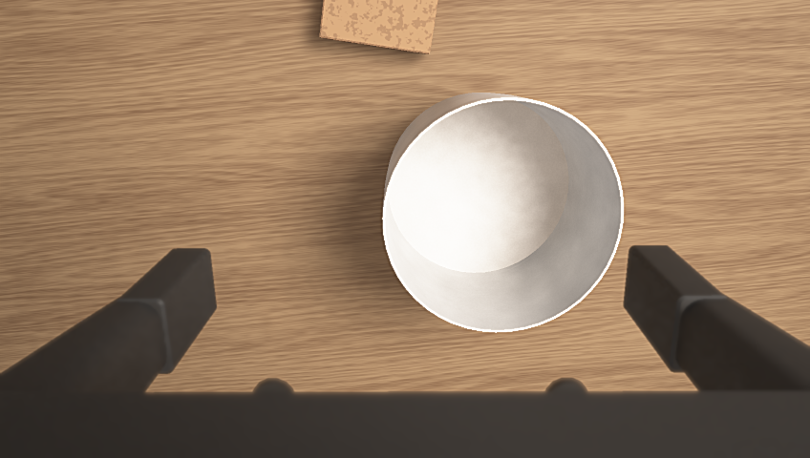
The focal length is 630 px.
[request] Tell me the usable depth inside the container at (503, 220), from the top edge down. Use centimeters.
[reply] 8.3
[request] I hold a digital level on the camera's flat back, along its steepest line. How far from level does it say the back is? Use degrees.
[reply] 15
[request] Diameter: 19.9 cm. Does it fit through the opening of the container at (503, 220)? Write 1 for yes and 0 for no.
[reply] 0
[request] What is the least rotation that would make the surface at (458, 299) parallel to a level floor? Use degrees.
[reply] 89
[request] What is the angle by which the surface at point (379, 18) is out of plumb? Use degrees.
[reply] 90
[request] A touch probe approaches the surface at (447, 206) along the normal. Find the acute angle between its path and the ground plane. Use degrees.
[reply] 90
